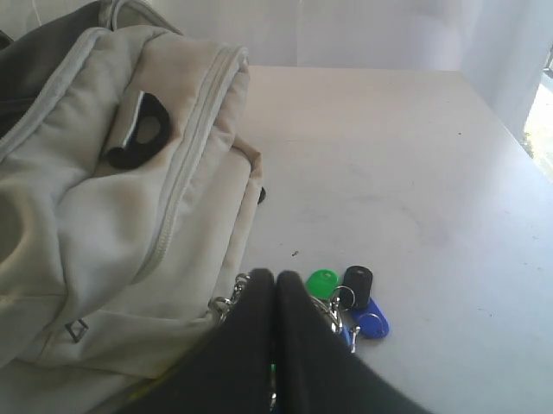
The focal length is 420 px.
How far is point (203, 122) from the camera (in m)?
0.250
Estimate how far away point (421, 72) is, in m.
0.649
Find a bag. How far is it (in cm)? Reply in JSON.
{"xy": [119, 249], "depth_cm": 18.4}
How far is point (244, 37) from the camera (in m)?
0.705
